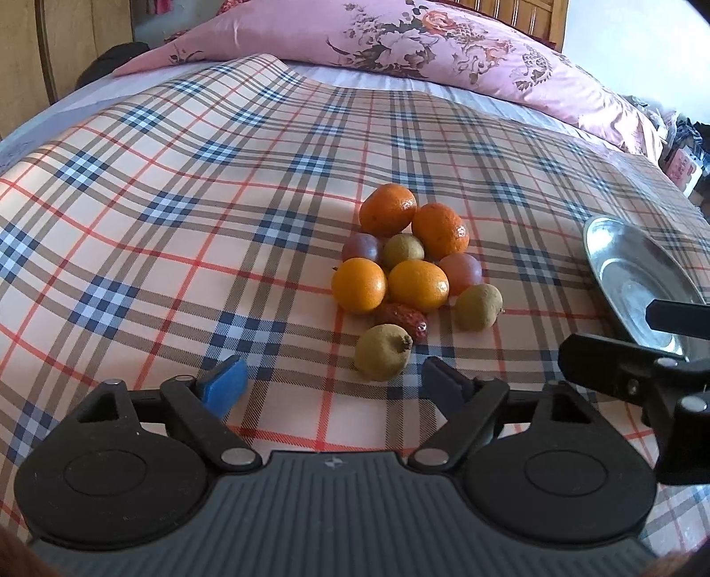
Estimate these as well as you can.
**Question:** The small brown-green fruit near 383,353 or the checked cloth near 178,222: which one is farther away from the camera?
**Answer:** The checked cloth

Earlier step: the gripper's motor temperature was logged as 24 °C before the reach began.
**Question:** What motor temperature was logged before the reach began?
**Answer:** The motor temperature was logged as 24 °C.

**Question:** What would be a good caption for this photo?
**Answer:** A gripper reaches toward a small cluster of mixed fruit on a bed.

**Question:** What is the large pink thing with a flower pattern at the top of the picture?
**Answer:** A pillow or folded bedding

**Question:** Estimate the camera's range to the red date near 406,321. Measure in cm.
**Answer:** 17.8 centimetres

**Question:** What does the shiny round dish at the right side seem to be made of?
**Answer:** It seems to be made of metal.

